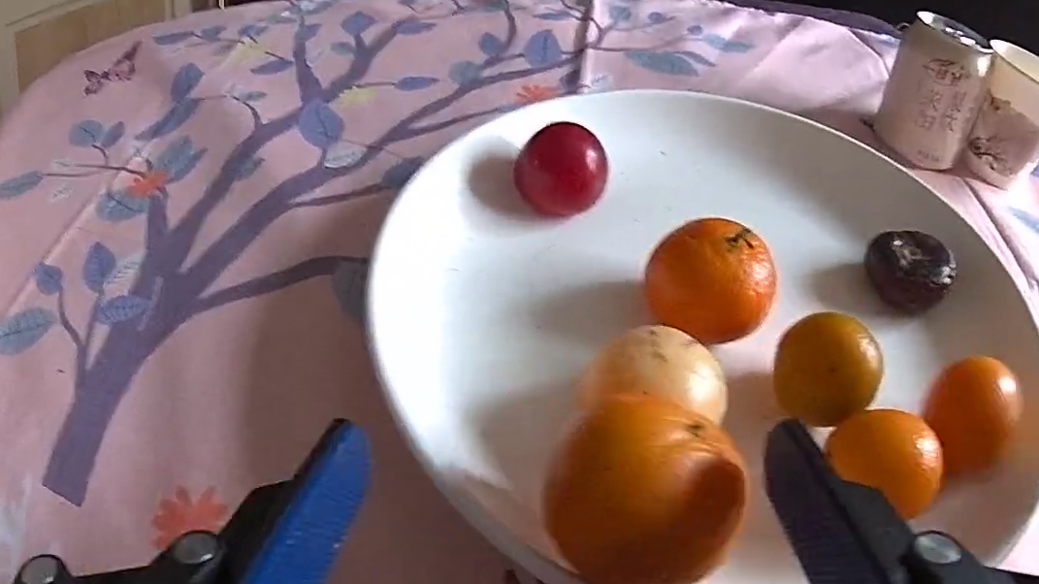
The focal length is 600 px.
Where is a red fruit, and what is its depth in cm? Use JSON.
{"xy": [560, 170], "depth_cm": 23.1}
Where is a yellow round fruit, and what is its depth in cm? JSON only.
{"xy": [828, 363], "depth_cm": 16.5}
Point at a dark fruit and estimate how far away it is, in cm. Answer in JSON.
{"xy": [910, 267], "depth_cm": 21.4}
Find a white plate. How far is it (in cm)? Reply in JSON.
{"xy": [489, 302], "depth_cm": 21.2}
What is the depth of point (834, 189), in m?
0.271
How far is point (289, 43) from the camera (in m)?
0.371
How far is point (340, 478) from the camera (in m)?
0.094
